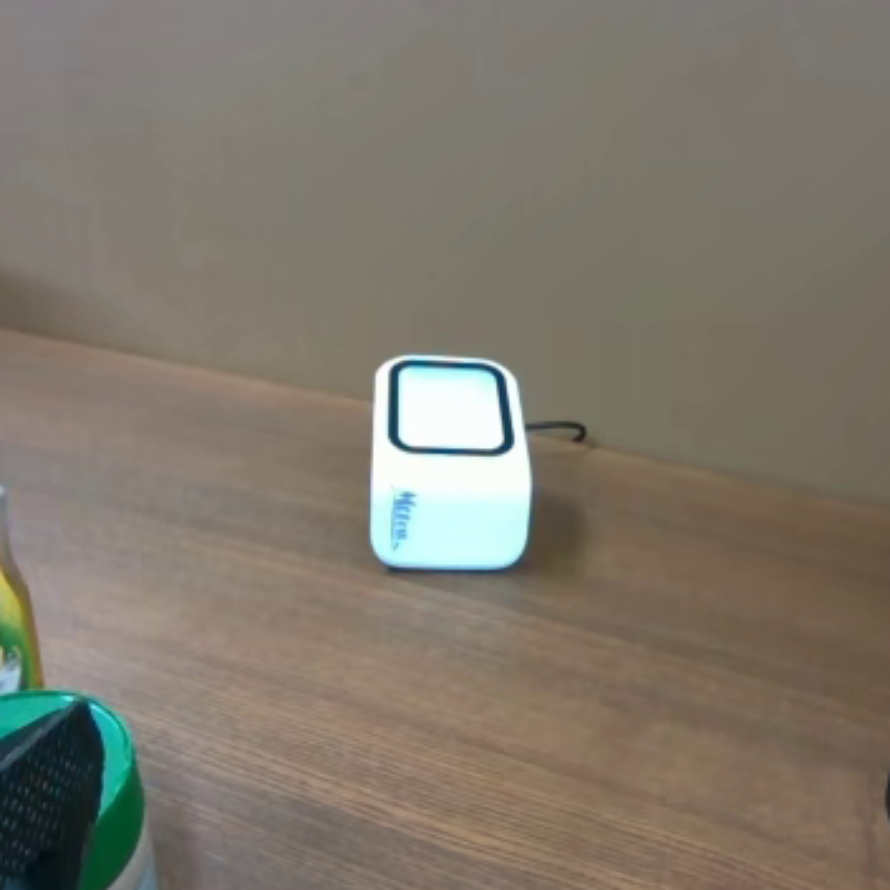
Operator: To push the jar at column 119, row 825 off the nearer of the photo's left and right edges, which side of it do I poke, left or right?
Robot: Right
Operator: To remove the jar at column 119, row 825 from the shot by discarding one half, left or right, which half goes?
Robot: Left
